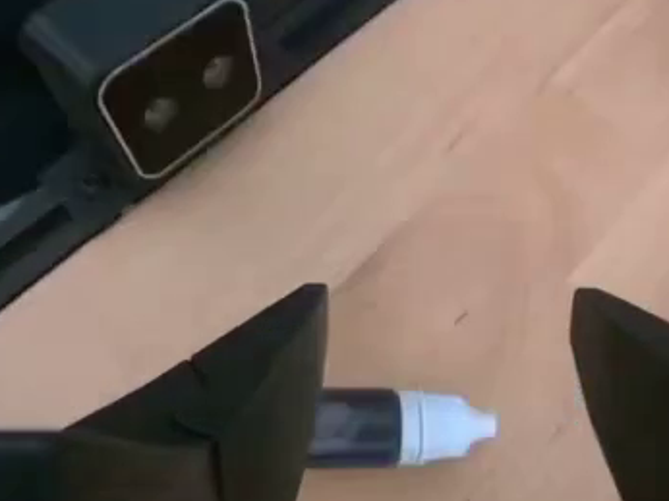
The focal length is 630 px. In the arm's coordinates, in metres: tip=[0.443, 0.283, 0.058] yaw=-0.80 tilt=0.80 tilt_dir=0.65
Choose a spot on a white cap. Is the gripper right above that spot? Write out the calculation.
White cap: at (407, 426)
Going straight down, the gripper lands at: (413, 371)
Gap right in the image ≈ -0.003 m
Gap up in the image ≈ -0.015 m
Image right, in the arm's axes = (cos(yaw), sin(yaw)) = (cos(-0.80), sin(-0.80)) = (0.697, -0.717)
Image up, in the arm's axes = (-sin(yaw), cos(yaw)) = (0.717, 0.697)
Move = gap right × image right + gap up × image up = -0.003 × (0.697, -0.717) + (-0.015) × (0.717, 0.697) = (-0.013, -0.008) m
Goal = tip + move = (0.443, 0.283) + (-0.013, -0.008) = (0.430, 0.275) m
Distance to move = √((-0.013)² + (-0.008)²) = 0.015 m
Lined up (within 0.02 m)? 0.015 < 0.02, so yes
